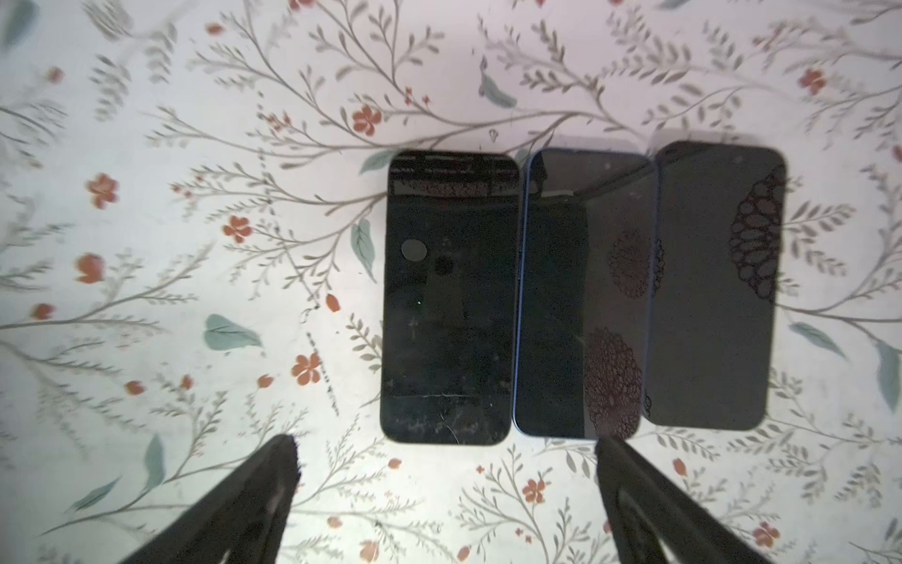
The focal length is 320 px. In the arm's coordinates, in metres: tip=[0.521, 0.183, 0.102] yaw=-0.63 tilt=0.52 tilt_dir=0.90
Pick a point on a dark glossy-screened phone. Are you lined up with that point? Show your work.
Dark glossy-screened phone: at (452, 192)
Spot straight below the gripper: (445, 383)
Offset right in the image ≈ 0.003 m
Offset up in the image ≈ 0.098 m
Image right, in the arm's axes = (cos(yaw), sin(yaw)) = (cos(-0.63), sin(-0.63)) = (0.808, -0.589)
Image up, in the arm's axes = (-sin(yaw), cos(yaw)) = (0.589, 0.808)
Move = offset right × image right + offset up × image up = 0.003 × (0.808, -0.589) + 0.098 × (0.589, 0.808) = (0.060, 0.077) m
Target = tip + move = (0.521, 0.183) + (0.060, 0.077) = (0.581, 0.260) m
Distance to move = √(0.060² + 0.077²) = 0.098 m
Lined up (within 0.02 m)? 0.098 ≥ 0.02, so no
